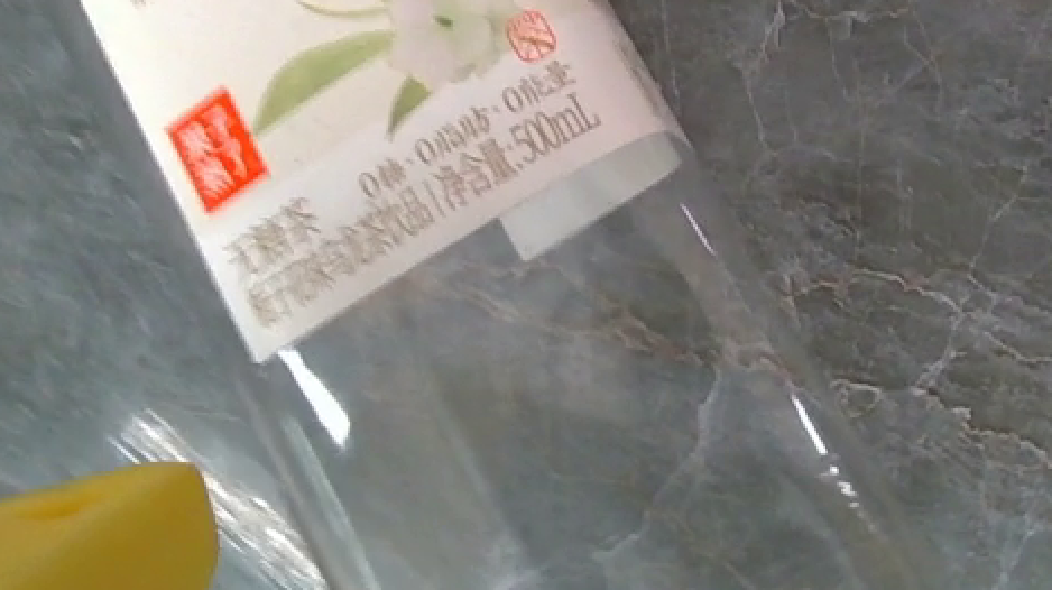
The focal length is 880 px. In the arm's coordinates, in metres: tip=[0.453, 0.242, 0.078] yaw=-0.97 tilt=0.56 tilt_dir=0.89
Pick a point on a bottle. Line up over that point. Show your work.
Bottle: pixel (586, 499)
Going straight down, the gripper lands at: (705, 411)
Offset right in the picture ≈ -0.020 m
Offset up in the picture ≈ -0.015 m
Picture right, in the arm's axes = (cos(yaw), sin(yaw)) = (cos(-0.97), sin(-0.97)) = (0.565, -0.825)
Picture up, in the arm's axes = (-sin(yaw), cos(yaw)) = (0.825, 0.565)
Move = offset right × picture right + offset up × picture up = -0.020 × (0.565, -0.825) + (-0.015) × (0.825, 0.565) = (-0.024, 0.008) m
Goal = tip + move = (0.453, 0.242) + (-0.024, 0.008) = (0.429, 0.250) m
Length of the move = √((-0.024)² + 0.008²) = 0.025 m
Lined up before the move (within 0.02 m)? 0.025 ≥ 0.02, so no
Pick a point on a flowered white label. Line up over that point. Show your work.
Flowered white label: pixel (362, 50)
Going straight down, the gripper lands at: (705, 411)
Offset right in the picture ≈ -0.035 m
Offset up in the picture ≈ 0.051 m
Picture right, in the arm's axes = (cos(yaw), sin(yaw)) = (cos(-0.97), sin(-0.97)) = (0.565, -0.825)
Picture up, in the arm's axes = (-sin(yaw), cos(yaw)) = (0.825, 0.565)
Move = offset right × picture right + offset up × picture up = -0.035 × (0.565, -0.825) + 0.051 × (0.825, 0.565) = (0.022, 0.058) m
Goal = tip + move = (0.453, 0.242) + (0.022, 0.058) = (0.475, 0.300) m
Length of the move = √(0.022² + 0.058²) = 0.062 m
Lined up before the move (within 0.02 m)? 0.062 ≥ 0.02, so no
